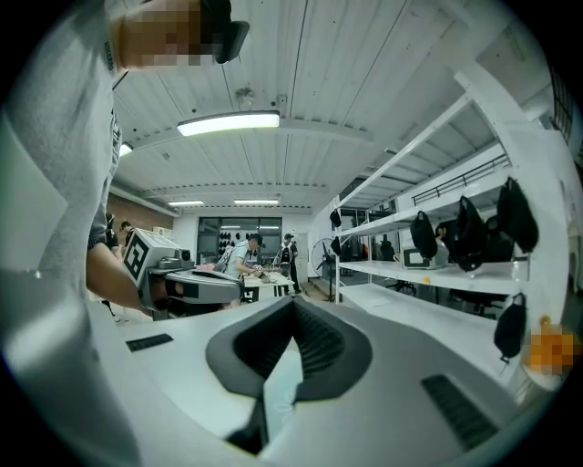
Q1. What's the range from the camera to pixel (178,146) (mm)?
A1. Approx. 1703mm

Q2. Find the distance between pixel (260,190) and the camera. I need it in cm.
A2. Approx. 335.4cm

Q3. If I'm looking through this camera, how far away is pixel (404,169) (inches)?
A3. Approx. 36.3in

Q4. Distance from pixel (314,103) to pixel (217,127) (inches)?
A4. Approx. 45.6in

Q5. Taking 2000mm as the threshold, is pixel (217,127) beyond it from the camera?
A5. No

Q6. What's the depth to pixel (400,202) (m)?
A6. Approx. 5.380m

